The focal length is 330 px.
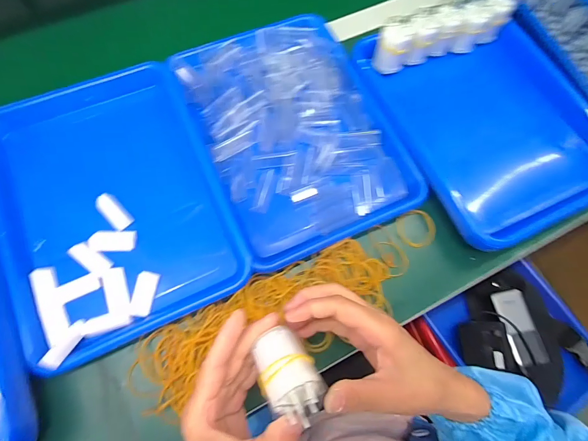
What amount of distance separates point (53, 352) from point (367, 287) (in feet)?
1.105

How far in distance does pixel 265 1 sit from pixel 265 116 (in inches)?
18.31

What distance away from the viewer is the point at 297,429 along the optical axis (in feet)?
0.722

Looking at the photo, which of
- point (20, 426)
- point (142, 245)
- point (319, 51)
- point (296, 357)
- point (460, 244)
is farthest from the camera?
point (319, 51)

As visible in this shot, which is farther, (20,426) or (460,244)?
(460,244)

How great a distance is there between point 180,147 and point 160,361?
0.257 meters

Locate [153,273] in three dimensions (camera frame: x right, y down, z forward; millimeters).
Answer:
(-161, 60, 374)

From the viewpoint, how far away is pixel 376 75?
1.519ft

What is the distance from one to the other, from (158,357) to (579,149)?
0.590m

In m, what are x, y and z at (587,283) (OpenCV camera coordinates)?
(1.072, 0.229, 1.239)

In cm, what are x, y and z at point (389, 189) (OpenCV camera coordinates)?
(11.9, -4.0, 42.0)

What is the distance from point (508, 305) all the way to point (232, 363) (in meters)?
0.571

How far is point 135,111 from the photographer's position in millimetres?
435

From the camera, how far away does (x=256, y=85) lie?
1.475ft

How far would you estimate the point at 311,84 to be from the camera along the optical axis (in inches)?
17.77

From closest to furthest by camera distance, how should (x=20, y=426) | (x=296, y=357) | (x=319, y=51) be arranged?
(x=296, y=357), (x=20, y=426), (x=319, y=51)

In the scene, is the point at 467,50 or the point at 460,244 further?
the point at 467,50

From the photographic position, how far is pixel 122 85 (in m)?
0.435

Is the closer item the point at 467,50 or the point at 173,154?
the point at 173,154

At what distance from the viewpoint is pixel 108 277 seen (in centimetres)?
37.1

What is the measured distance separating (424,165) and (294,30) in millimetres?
268

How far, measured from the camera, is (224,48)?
45.7 cm

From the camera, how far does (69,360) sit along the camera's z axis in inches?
12.97
